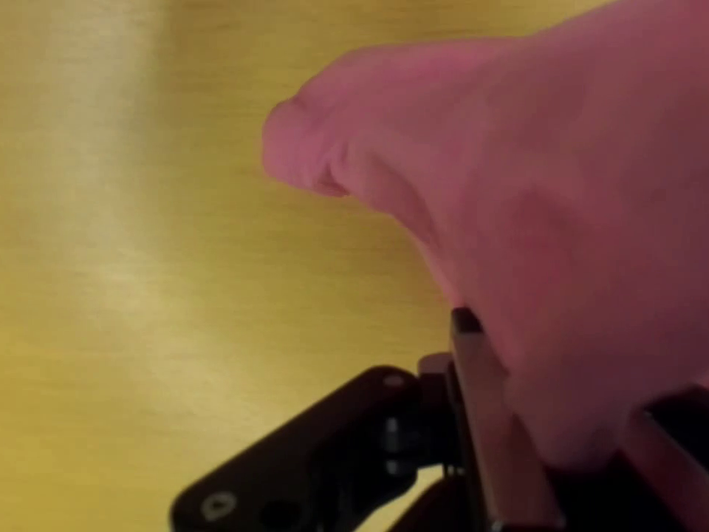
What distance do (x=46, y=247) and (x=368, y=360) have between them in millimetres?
209

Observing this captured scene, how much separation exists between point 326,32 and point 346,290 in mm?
137

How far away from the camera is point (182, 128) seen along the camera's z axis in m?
0.305

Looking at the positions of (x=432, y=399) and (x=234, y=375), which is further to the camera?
(x=234, y=375)

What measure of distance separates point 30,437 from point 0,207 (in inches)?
6.20

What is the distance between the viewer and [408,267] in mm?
300

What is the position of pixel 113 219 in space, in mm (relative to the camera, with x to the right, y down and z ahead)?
(-141, -27, 328)

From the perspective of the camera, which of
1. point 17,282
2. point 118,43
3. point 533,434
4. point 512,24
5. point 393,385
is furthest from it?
point 17,282

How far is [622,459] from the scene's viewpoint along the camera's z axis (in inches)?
3.43

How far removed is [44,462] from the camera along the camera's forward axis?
0.384m

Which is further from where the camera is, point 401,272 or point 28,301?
point 28,301

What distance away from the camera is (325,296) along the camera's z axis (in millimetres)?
315

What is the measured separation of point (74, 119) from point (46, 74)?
0.089 feet

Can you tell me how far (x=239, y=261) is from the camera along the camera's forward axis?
31.9 cm

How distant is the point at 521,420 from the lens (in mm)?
95

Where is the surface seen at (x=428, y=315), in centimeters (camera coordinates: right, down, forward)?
(4.2, 2.8, 30.4)

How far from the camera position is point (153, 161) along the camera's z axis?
0.314 metres

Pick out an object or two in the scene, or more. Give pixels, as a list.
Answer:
- cloth (575, 184)
